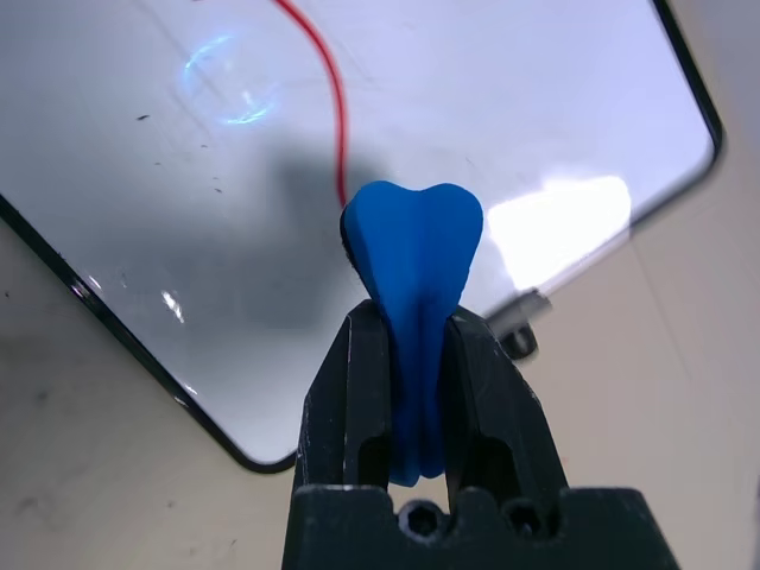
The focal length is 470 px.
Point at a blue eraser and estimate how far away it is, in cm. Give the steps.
Position in the image: (411, 255)
Opposite edges: (401, 481), (413, 190)
Span in pixels = sqrt((413 - 401)^2 + (481 - 190)^2) = 291 px
Actual span ≈ 6.7 cm
Distance = focal length * actual span / span in pixels = 470 * 6.7 / 291 = 10.8 cm
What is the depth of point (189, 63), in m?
0.142
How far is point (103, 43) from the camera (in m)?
0.139
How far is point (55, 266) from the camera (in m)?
0.145
